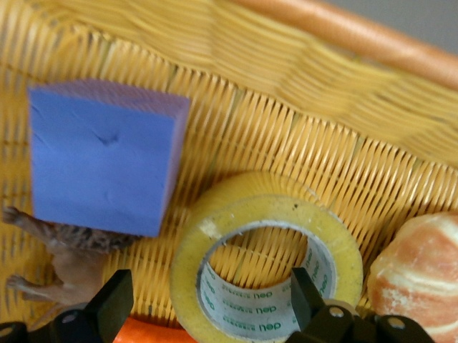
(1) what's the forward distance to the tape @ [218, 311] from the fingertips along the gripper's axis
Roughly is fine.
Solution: 1 cm.
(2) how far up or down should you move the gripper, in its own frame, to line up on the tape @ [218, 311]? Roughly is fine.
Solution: 3 cm down.
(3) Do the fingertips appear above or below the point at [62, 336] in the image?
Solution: Above.
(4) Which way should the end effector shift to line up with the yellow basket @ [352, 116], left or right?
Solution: Right.
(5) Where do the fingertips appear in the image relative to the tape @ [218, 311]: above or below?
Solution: Above.
